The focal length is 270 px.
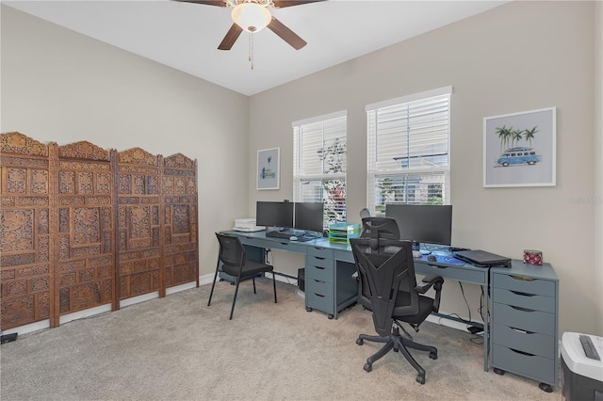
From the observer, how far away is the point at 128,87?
338 cm

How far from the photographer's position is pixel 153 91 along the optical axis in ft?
11.8

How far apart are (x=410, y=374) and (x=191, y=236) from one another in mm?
3184

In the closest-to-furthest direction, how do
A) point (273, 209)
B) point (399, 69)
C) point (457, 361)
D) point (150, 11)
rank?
point (457, 361), point (150, 11), point (399, 69), point (273, 209)

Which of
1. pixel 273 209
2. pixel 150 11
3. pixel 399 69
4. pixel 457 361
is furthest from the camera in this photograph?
pixel 273 209

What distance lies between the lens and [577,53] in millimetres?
2211

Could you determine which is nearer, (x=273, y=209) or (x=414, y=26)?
(x=414, y=26)

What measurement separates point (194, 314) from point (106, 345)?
0.83 metres

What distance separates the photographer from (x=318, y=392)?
1851 millimetres

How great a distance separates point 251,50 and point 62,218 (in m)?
2.80

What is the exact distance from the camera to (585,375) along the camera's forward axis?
1445 millimetres

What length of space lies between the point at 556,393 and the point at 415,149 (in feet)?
7.52

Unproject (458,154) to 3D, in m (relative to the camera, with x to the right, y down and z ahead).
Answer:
(1.60, -0.47, 2.76)

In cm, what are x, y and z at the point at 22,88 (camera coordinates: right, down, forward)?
(-271, -108, 263)

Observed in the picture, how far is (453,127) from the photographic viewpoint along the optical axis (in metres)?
2.79

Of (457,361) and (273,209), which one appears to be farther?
(273,209)

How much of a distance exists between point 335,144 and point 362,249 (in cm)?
200

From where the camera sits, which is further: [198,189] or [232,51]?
[198,189]

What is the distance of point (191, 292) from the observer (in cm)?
378

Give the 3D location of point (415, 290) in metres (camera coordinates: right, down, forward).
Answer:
(0.85, 0.67, 2.01)

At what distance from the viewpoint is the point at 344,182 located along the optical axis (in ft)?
12.2

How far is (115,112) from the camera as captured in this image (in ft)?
10.7

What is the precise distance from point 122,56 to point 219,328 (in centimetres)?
339
